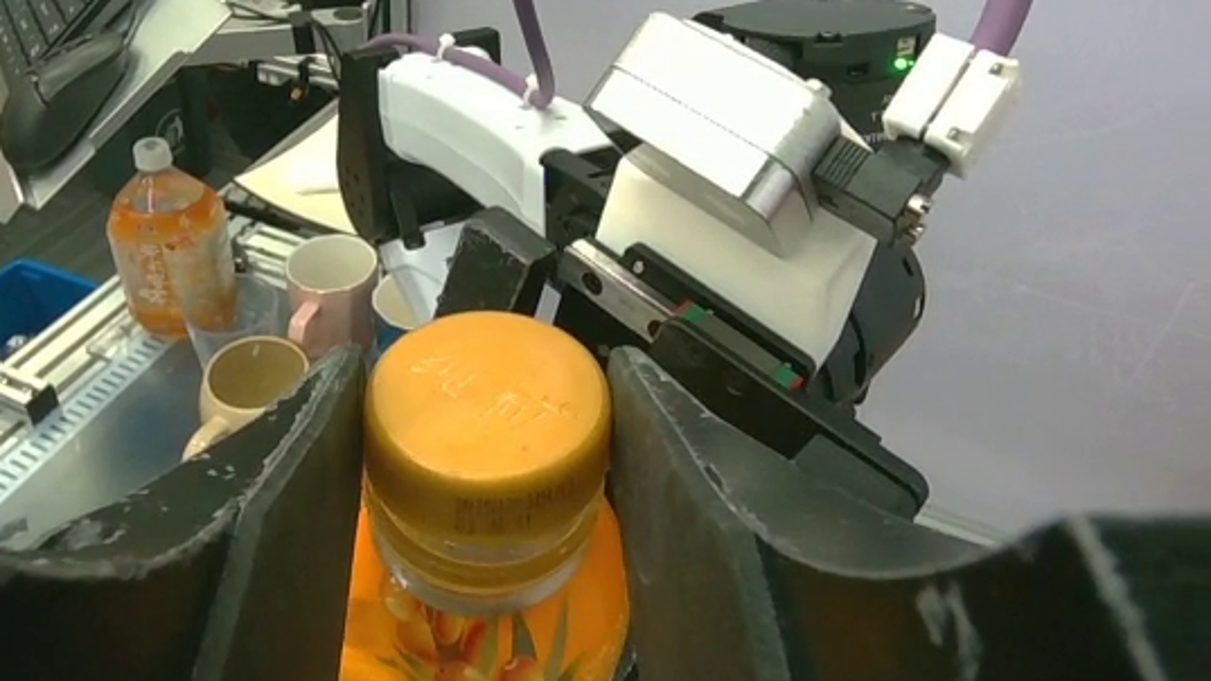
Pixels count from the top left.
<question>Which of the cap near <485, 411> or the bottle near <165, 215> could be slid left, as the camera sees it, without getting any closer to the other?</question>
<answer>the bottle</answer>
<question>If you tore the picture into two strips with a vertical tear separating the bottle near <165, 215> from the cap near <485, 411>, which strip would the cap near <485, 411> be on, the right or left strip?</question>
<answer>right</answer>
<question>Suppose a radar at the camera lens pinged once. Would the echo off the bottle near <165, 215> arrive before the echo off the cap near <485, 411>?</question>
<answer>no</answer>
